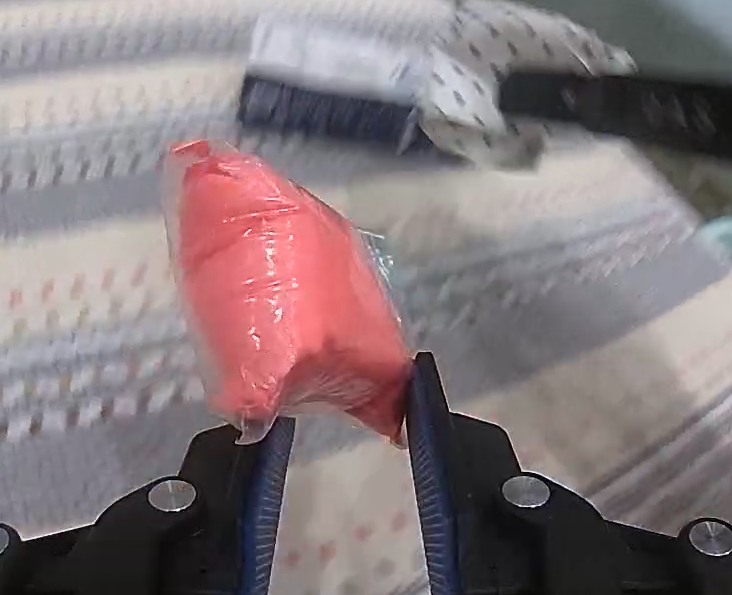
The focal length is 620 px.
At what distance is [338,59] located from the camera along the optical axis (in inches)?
11.57

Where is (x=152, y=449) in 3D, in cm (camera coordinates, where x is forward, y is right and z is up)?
(18.9, -6.9, -5.1)

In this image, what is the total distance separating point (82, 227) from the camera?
24.0 cm

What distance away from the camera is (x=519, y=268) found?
0.948 feet

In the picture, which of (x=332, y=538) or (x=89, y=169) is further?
(x=89, y=169)

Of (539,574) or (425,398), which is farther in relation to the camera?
(425,398)

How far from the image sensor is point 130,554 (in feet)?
0.232

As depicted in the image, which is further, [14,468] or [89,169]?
[89,169]

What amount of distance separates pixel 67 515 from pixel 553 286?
8.97 inches

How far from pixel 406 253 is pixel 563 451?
11.1 centimetres

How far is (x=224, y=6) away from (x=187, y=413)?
325 mm

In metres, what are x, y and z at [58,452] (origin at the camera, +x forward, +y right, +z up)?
(0.178, -0.098, -0.052)

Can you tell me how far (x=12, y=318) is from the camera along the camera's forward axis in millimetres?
203

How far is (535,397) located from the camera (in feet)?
0.788

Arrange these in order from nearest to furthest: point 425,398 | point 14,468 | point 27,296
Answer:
point 425,398 → point 14,468 → point 27,296

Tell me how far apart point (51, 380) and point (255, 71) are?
0.554ft

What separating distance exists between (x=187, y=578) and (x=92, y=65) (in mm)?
329

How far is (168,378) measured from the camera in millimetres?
207

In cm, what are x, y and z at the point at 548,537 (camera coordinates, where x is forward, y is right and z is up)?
(7.4, 2.4, -3.2)

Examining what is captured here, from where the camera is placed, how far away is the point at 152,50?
0.343 meters

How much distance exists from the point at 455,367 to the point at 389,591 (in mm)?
95

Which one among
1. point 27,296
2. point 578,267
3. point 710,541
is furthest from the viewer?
point 578,267

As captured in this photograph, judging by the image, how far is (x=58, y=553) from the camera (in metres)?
0.074
